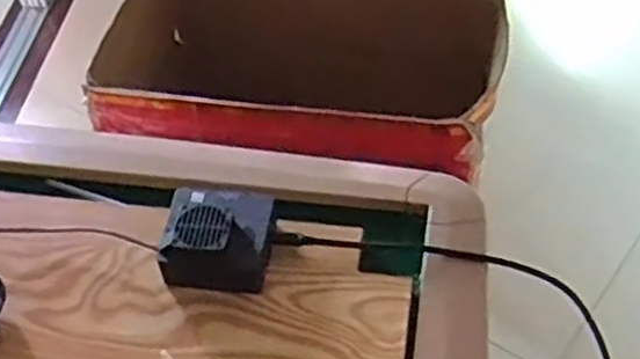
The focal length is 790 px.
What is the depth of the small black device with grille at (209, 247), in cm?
59.3
